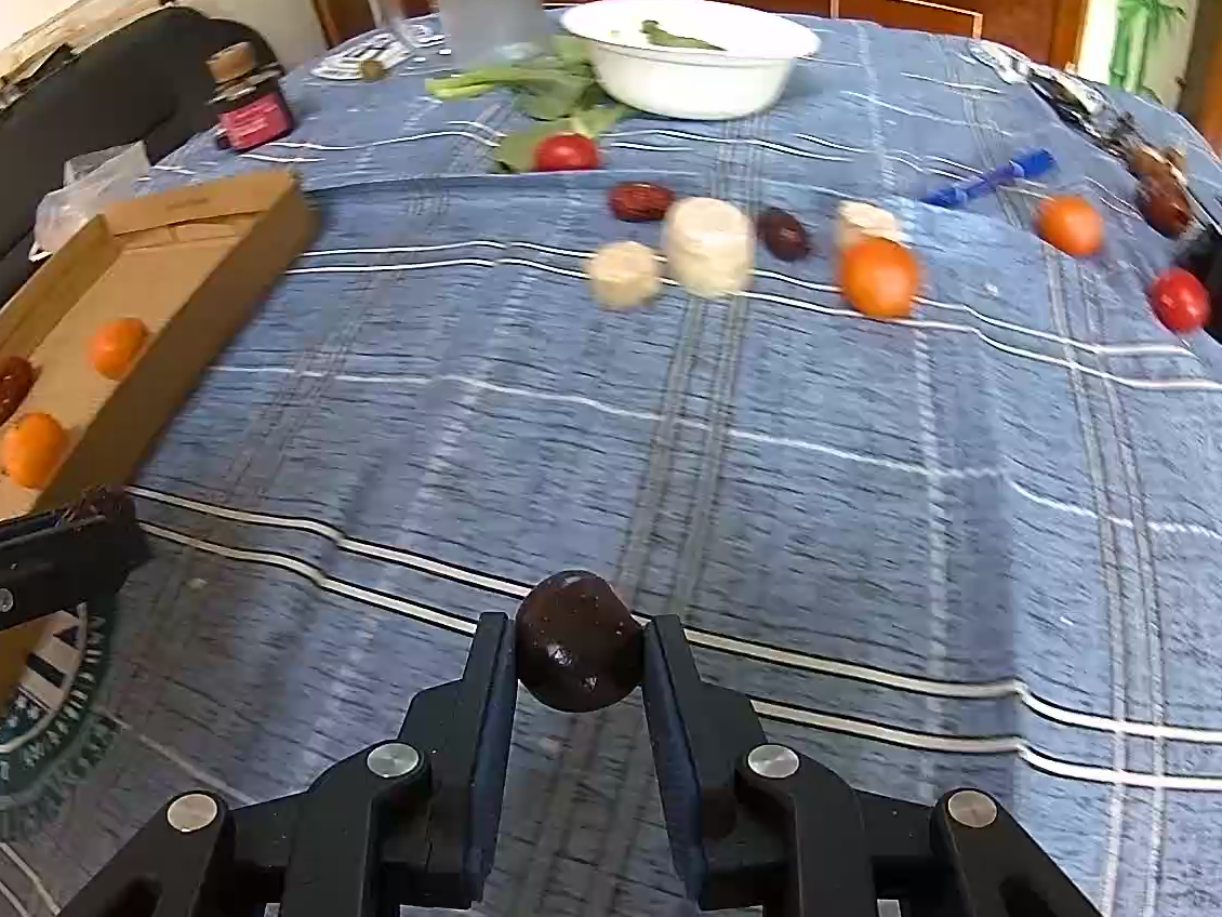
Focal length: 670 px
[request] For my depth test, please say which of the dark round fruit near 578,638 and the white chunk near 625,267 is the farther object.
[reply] the white chunk
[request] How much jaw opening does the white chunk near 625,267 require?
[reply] 3 centimetres
